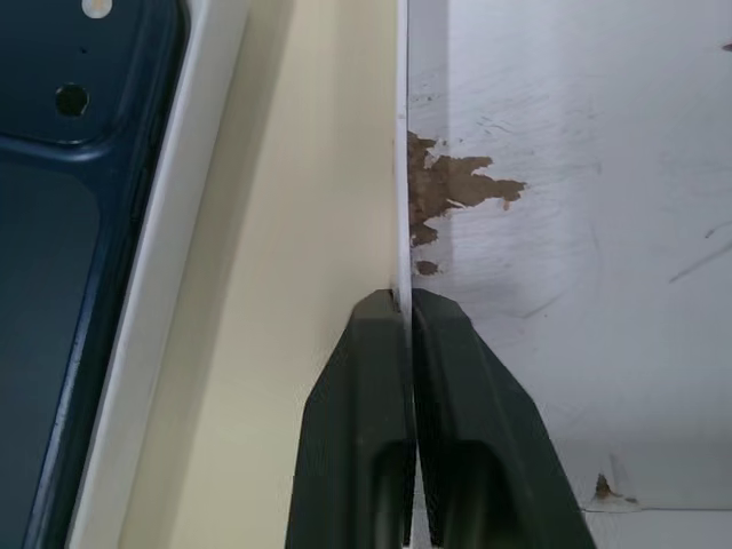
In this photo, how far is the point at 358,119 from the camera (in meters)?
0.12

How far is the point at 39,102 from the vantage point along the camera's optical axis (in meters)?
0.09

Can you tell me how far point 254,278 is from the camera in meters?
0.12

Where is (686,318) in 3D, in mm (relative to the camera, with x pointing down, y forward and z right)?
(10, 105, 77)

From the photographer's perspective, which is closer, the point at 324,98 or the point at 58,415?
the point at 58,415

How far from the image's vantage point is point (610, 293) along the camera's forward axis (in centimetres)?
10.5

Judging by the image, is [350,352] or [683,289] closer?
[350,352]

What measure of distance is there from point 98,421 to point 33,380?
0.01 meters

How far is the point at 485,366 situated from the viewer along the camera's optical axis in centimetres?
6.8

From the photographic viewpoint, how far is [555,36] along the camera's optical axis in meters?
0.11

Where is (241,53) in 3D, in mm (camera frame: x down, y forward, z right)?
(-61, 123, -32)

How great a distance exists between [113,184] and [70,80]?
0.02m

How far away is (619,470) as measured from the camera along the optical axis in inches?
3.96

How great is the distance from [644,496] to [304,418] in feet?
0.28

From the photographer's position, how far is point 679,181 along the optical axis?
0.350ft

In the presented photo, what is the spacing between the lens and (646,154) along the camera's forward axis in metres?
0.11

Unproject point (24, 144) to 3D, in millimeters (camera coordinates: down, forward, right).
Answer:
(-27, 92, -69)

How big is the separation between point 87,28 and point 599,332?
0.13 meters

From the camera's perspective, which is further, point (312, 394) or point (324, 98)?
point (324, 98)

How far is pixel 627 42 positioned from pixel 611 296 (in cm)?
6.4

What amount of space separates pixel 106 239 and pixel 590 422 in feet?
0.37
